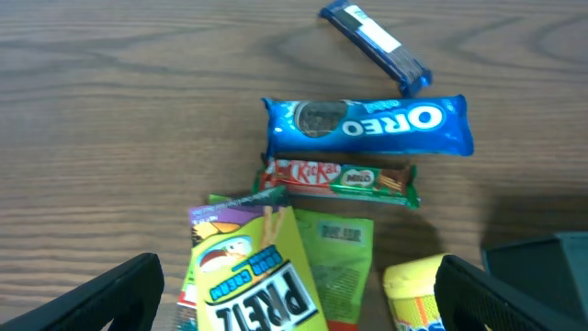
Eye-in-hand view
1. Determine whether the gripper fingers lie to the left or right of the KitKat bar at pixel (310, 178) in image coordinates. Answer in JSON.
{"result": "left"}
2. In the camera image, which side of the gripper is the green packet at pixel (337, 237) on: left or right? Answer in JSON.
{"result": "right"}
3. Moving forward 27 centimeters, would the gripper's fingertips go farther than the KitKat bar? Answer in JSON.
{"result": true}
